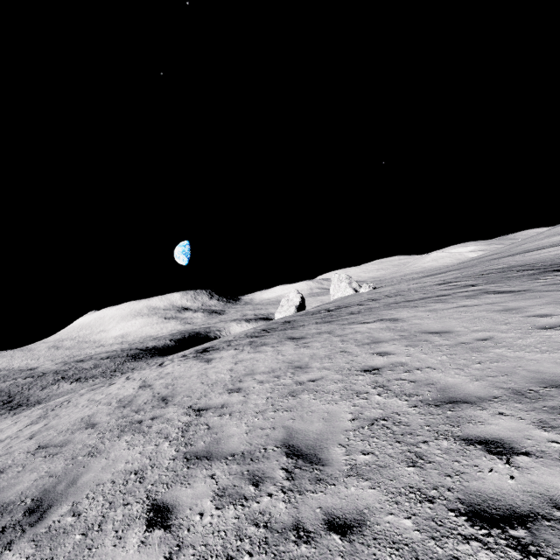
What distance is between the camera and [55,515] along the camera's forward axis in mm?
4004

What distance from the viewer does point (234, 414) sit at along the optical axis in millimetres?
6023

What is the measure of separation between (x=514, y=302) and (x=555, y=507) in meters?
8.49

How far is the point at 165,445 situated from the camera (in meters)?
5.33

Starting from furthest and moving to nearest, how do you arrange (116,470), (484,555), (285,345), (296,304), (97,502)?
(296,304) > (285,345) > (116,470) > (97,502) > (484,555)

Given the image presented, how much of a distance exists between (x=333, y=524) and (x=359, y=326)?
9055mm

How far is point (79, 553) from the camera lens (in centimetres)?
319

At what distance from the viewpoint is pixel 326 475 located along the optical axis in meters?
3.47

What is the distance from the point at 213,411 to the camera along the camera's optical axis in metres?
6.46

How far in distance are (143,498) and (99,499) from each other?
82 cm

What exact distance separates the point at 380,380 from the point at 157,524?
4438mm

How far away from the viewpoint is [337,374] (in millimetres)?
6844

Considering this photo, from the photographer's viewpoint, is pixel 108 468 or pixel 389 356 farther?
pixel 389 356

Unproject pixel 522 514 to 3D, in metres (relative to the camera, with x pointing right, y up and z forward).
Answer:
(2.09, -2.02, 2.41)

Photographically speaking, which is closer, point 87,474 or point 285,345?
point 87,474

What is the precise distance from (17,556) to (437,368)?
6933 mm

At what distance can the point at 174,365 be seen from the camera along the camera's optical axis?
14664mm

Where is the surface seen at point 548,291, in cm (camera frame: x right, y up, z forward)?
(905, -40, 945)

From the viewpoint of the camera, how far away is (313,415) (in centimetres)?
511

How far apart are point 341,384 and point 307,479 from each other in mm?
2862

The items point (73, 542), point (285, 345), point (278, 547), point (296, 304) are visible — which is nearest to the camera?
point (278, 547)

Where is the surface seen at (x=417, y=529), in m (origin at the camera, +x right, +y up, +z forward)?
(1.23, -2.24, 2.51)

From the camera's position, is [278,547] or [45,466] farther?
[45,466]
